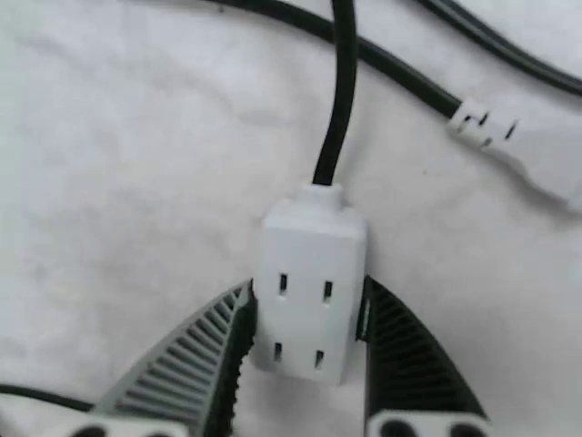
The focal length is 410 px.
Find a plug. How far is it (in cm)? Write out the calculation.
Pixel: (312, 261)
Opposite edges: (295, 376), (322, 186)
Apparent span = √((322 − 295)² + (376 − 186)²) = 192 px
Actual span ≈ 5.4 cm
Distance = focal length × actual span ÷ apparent span = 410 × 5.4 ÷ 192 = 11.5 cm
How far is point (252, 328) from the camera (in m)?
0.113
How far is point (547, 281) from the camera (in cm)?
12.3
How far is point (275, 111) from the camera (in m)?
0.118
